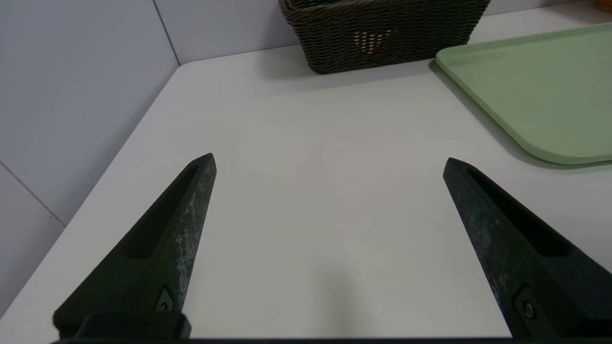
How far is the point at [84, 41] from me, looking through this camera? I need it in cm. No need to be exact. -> Estimated at 35 cm.
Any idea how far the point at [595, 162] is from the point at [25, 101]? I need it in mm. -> approx 489 mm
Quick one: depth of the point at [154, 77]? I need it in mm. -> It's 502 mm away.
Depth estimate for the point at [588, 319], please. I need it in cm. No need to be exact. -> 6 cm or so.
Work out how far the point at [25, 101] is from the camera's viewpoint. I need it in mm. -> 273 mm from the camera.
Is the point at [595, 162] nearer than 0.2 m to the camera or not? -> no
